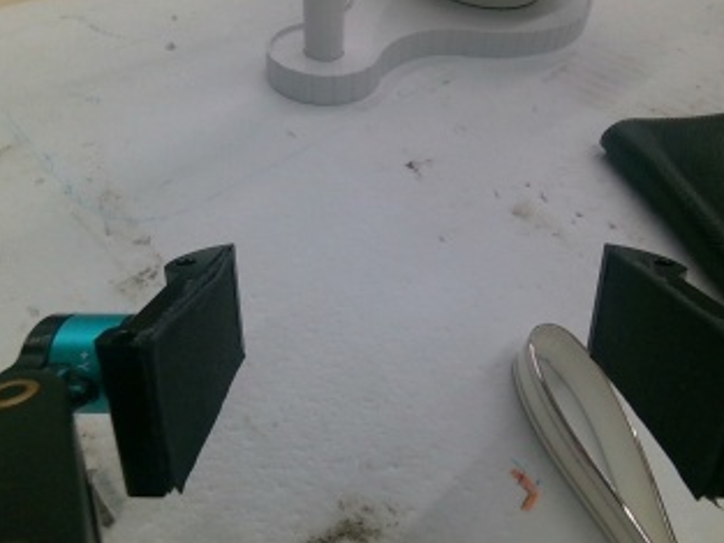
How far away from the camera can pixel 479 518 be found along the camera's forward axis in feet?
0.44

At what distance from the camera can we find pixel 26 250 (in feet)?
0.59

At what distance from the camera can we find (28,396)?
0.209 ft

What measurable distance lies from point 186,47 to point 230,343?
233 mm

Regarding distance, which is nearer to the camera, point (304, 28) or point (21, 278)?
point (21, 278)

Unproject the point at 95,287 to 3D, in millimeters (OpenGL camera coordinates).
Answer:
(-90, -6, -171)

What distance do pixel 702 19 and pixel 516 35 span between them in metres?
0.17

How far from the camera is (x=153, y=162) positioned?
0.697 feet

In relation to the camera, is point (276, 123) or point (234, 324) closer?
point (234, 324)

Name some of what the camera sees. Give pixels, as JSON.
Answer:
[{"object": "keyring strap", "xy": [577, 437]}]

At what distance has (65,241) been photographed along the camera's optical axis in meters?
0.18

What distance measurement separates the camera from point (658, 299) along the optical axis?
84mm

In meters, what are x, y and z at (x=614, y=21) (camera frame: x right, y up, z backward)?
(0.170, 0.168, -0.331)

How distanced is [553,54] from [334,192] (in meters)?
0.18

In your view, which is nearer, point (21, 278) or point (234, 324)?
point (234, 324)

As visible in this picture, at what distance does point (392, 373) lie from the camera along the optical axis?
158mm

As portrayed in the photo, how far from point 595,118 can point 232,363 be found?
0.775ft

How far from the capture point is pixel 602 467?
0.14 metres
